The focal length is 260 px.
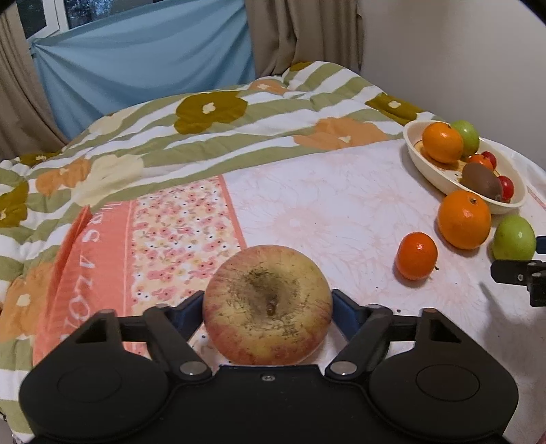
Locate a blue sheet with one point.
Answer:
[143, 61]

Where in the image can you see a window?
[51, 17]

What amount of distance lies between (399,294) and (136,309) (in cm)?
20.9

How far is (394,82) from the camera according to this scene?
3.394ft

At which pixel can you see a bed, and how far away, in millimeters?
(239, 143), 674 millimeters

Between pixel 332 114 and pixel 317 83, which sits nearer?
pixel 332 114

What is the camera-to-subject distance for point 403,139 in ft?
1.07

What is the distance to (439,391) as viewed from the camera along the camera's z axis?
44 mm

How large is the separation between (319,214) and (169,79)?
1323mm

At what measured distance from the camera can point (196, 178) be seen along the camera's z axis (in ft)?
2.00

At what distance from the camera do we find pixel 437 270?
0.18m

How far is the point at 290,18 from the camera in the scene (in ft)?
2.76

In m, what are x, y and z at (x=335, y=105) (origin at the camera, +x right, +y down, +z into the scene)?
(0.228, -0.448, 0.761)

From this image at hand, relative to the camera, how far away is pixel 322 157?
0.987ft

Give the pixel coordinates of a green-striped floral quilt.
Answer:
[212,112]

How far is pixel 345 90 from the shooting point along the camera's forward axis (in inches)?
35.99

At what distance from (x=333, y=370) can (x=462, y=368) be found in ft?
0.13

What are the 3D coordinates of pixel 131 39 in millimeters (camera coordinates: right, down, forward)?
(-695, -1002, 854)

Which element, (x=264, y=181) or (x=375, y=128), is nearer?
(x=264, y=181)

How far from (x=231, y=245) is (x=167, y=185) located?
473 mm

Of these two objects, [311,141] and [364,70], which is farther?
[364,70]

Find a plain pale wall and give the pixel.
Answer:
(460, 61)
